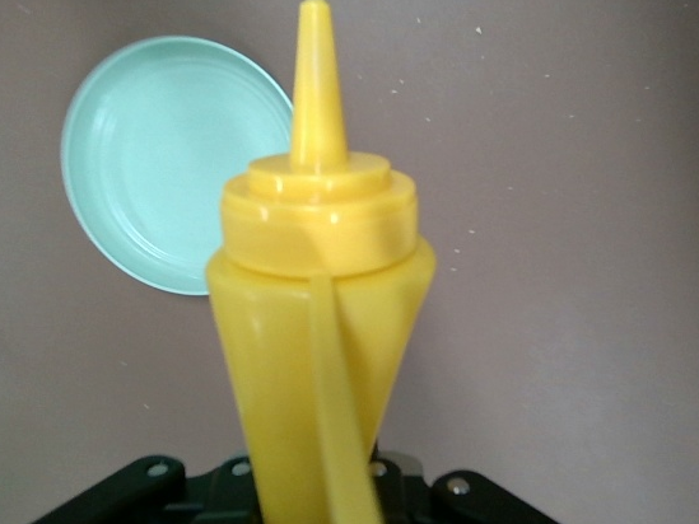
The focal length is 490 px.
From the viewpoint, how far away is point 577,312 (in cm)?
40.9

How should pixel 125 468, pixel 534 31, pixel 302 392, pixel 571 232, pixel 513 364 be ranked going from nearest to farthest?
pixel 302 392 < pixel 125 468 < pixel 534 31 < pixel 571 232 < pixel 513 364

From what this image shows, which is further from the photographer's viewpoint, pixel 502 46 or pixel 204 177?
pixel 204 177

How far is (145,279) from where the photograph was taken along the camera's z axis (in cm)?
41.4

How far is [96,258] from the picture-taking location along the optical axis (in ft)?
1.454

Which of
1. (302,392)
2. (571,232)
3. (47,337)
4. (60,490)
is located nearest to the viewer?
(302,392)

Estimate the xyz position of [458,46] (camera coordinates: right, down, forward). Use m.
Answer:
(0.085, -0.167, 0.373)

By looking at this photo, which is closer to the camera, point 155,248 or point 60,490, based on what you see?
point 155,248

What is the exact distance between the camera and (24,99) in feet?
1.368

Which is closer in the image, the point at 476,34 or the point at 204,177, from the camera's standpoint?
the point at 476,34

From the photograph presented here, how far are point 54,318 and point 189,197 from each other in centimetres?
17.7

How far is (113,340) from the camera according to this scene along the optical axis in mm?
459

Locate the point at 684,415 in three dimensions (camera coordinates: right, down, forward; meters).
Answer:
(0.297, 0.136, 0.420)

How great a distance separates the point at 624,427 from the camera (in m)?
0.428

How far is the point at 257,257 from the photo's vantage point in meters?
0.084

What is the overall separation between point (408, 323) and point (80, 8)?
43.4cm

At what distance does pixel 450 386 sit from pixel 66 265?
0.357m

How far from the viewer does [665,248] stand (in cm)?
39.0

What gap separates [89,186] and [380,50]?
262 millimetres

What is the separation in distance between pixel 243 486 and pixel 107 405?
1.391 feet

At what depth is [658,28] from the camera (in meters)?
0.355

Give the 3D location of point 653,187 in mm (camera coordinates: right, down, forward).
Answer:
(245, -60, 380)

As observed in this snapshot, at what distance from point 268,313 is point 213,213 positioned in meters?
0.355
